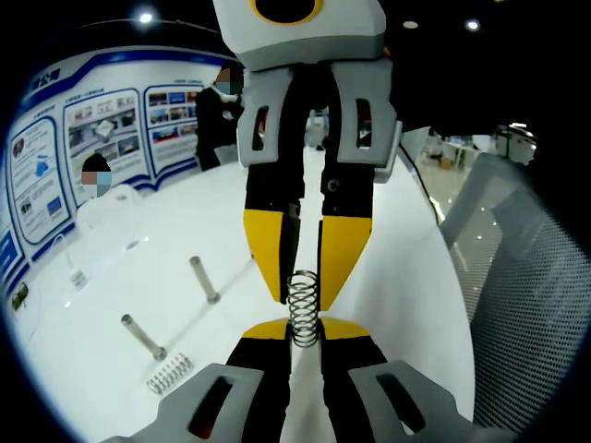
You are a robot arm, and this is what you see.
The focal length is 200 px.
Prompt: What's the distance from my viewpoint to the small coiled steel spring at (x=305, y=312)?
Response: 3.9 inches

